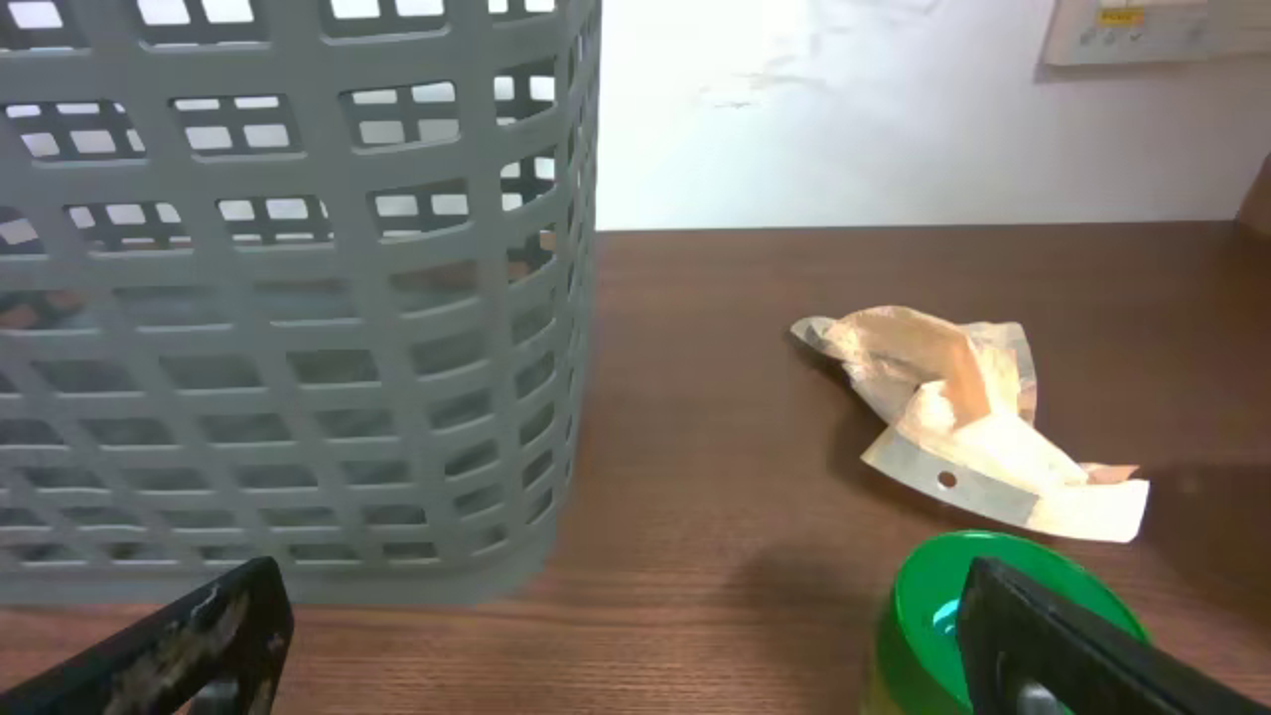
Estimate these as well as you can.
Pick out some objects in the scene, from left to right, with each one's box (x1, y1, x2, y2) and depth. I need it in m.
- gray plastic basket: [0, 0, 600, 604], 0.172 m
- crumpled brown paper: [792, 306, 1148, 542], 0.300 m

